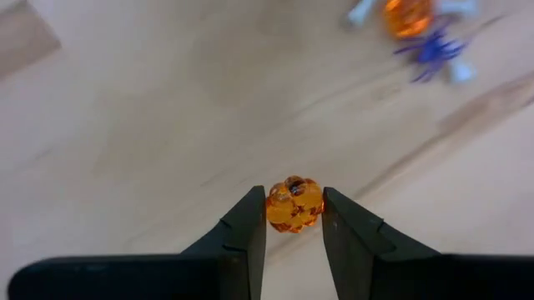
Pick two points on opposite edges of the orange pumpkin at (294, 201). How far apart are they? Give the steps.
Physical span ≈ 2.1 cm
Endpoints: (294, 176), (294, 232)
Apparent span = 232 − 176 = 56 px
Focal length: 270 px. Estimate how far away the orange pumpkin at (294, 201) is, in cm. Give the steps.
Depth = focal length × physical span ÷ apparent span = 270 × 2.1 ÷ 56 = 10.1 cm
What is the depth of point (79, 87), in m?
0.123
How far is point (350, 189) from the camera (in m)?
0.153
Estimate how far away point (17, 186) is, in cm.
12.7
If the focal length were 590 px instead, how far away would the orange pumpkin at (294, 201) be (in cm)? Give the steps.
Depth = focal length × physical span ÷ apparent span = 590 × 2.1 ÷ 56 = 22.1 cm
